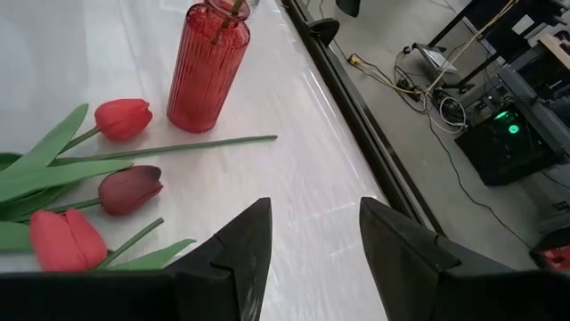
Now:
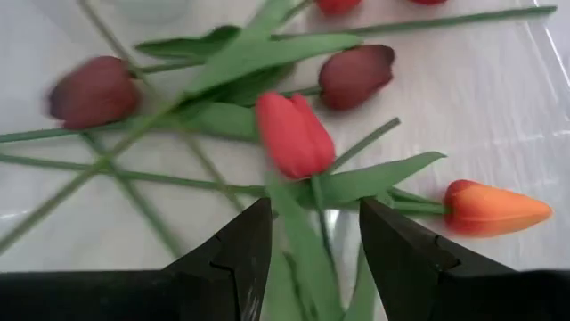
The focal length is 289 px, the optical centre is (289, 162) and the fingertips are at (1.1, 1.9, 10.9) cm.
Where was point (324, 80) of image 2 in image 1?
[101, 194]
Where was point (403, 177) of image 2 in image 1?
[164, 261]
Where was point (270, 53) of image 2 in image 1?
[45, 177]
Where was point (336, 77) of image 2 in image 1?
[109, 191]
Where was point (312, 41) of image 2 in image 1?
[87, 166]
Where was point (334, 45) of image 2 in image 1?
[107, 168]
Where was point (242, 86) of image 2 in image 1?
[18, 203]
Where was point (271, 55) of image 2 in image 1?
[45, 179]
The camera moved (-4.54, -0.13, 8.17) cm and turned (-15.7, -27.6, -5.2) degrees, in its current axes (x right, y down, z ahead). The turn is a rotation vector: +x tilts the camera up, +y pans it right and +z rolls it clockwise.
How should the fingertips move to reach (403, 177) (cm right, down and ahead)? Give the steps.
Same point in image 1: (164, 261)
Lens distortion: small
Corrected for the turn = (164, 261) rotated by (15.7, 27.6, 5.2) degrees = (309, 168)
Disparity in x = 309 - 403 = -94 px
Pixels from centre = 309 - 289 = 20 px
Depth = (focal length * move right - pixels from centre * move ahead) / disparity = (289 * (-4.54) - 20 * 8.17) / (-94) = (-1312.06 - 163.4) / (-94) = -1475.46 / (-94) = 15.7 cm
Right of the camera = (x - centre x) * depth / focal length = (403 - 289) * 15.7 / 289 = 6.2 cm
Down from the camera = (y - centre y) * depth / focal length = (177 - 162) * 15.7 / 289 = 0.8 cm
Offset = (right, down, depth) - fingertips = (6.2, 0.8, 15.7) - (1.1, 1.9, 10.9) = (5.1, -1.1, 4.8) cm
Between the fingers? no
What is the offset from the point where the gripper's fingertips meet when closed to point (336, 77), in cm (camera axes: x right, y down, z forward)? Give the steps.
Same point in image 1: (109, 191)
Lens distortion: small
Corrected for the turn = (109, 191) rotated by (15.7, 27.6, 5.2) degrees = (268, 103)
Disparity in x = 268 - 336 = -68 px
Pixels from centre = 268 - 289 = -21 px
Depth = (focal length * move right - pixels from centre * move ahead) / disparity = (289 * (-4.54) - (-21) * 8.17) / (-68) = (-1312.06 - (-171.57)) / (-68) = -1140.49 / (-68) = 16.8 cm
Right of the camera = (x - centre x) * depth / focal length = (336 - 289) * 16.8 / 289 = 2.7 cm
Down from the camera = (y - centre y) * depth / focal length = (77 - 162) * 16.8 / 289 = -4.9 cm
Offset = (right, down, depth) - fingertips = (2.7, -4.9, 16.8) - (1.1, 1.9, 10.9) = (1.6, -6.8, 5.9) cm
Between the fingers? no
